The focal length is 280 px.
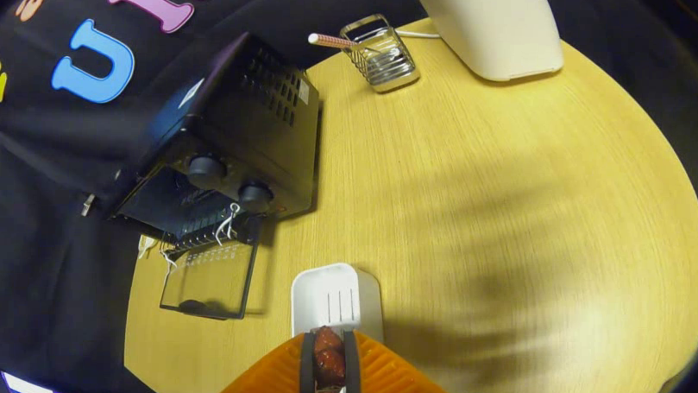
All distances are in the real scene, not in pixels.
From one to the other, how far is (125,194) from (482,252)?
410 millimetres

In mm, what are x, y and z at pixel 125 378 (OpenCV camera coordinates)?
(-867, 798, 599)

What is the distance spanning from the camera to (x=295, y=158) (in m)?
0.314

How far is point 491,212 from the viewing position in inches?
9.26

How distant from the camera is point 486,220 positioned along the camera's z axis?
234 mm

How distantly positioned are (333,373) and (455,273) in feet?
0.540

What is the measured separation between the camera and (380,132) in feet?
1.130

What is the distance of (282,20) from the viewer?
0.518 metres

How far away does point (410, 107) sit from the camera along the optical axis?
0.340 meters

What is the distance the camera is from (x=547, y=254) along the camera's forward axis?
0.635 ft

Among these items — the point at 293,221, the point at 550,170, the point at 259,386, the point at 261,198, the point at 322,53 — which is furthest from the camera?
the point at 322,53

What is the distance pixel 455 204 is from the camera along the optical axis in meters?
0.256

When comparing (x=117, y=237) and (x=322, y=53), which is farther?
(x=117, y=237)

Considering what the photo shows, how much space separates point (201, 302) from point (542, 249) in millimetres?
437

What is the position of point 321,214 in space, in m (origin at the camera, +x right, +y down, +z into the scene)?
(-0.032, 0.024, 0.331)

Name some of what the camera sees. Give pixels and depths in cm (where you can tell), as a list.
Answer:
- white pop-up toaster [486, 16]
- small wire basket [380, 53]
- black toaster oven [235, 142]: 24.2 cm
- wooden table [499, 193]: 23.8 cm
- small white tray [336, 299]: 24.7 cm

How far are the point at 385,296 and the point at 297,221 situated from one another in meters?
0.156

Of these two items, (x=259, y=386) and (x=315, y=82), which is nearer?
(x=259, y=386)
